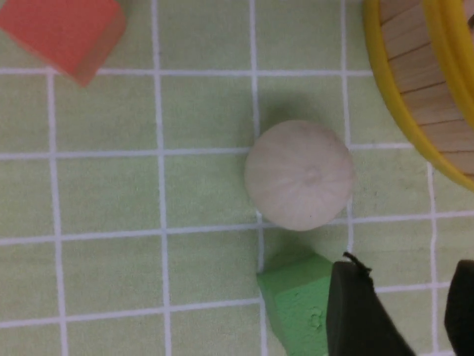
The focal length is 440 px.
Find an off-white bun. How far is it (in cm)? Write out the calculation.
Pixel: (298, 164)
Edge pixels: (269, 129), (330, 221)
Size in pixels = √((330 − 269)² + (221 − 129)²) = 110 px
True size ≈ 4.9 cm
Depth = focal length × true size ÷ size in pixels = 440 × 4.9 ÷ 110 = 19.6 cm
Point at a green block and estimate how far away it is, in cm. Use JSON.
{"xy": [294, 285], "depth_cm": 19.8}
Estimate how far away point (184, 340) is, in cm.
21.9
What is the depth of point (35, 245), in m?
0.205
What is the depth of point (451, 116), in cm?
20.0
